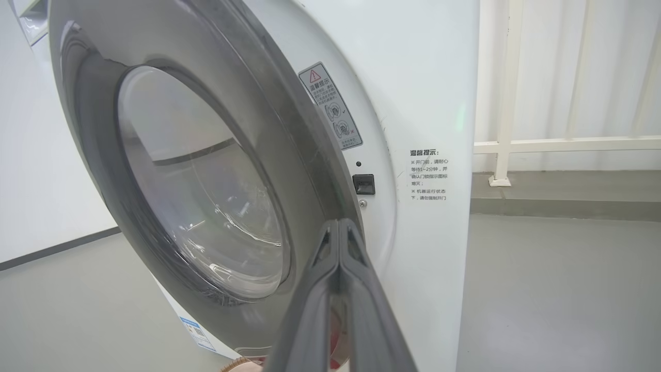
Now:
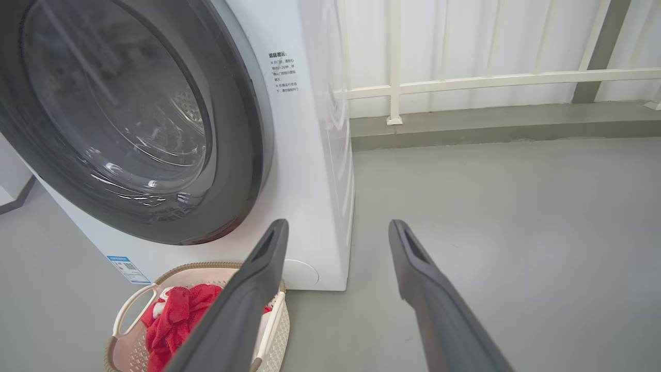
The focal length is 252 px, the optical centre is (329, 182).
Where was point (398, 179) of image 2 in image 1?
[511, 262]
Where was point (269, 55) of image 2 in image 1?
[411, 152]
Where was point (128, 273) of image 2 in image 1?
[197, 336]
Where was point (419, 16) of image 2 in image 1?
[538, 64]
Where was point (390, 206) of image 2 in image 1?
[505, 303]
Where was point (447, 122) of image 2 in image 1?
[573, 189]
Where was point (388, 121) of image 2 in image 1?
[492, 181]
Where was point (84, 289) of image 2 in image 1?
[154, 338]
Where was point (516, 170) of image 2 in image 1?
out of view
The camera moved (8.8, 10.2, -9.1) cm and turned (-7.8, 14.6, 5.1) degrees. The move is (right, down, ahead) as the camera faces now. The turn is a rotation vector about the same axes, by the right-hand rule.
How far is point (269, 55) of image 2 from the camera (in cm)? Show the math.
Match in image 1: (411, 152)
Lens distortion: small
Without the rotation = (411, 152) rotated by (7.8, -14.6, -5.1) degrees = (341, 114)
Shift in x = 341 - 269 = 72 px
Pixels from centre = 341 - 329 = 12 px
Depth = (focal length · move right - pixels from centre · move ahead) / shift = (252 · 8.8 - 12 · (-9.1)) / 72 = (2217.6 - (-109.2)) / 72 = 2326.8 / 72 = 32.3 cm
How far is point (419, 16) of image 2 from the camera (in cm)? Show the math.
Match in image 1: (538, 64)
Lens distortion: too large to triangulate
Depth ≈ 104.1 cm
